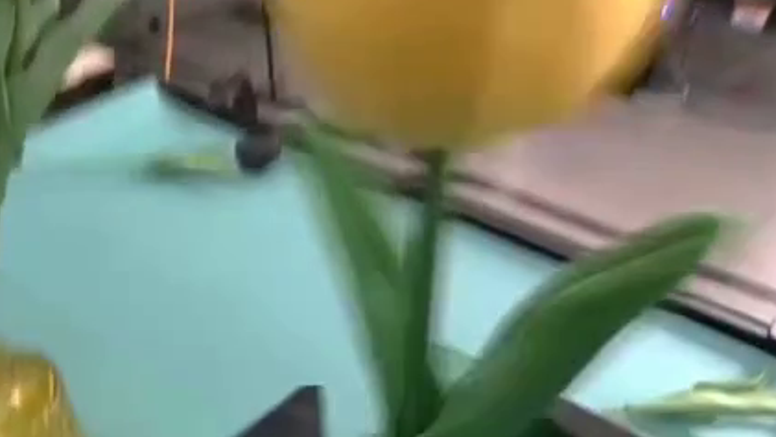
offset from gripper axis to the long green leaf at 572,318 (millimetres; positive means right and down) = [17, -25]
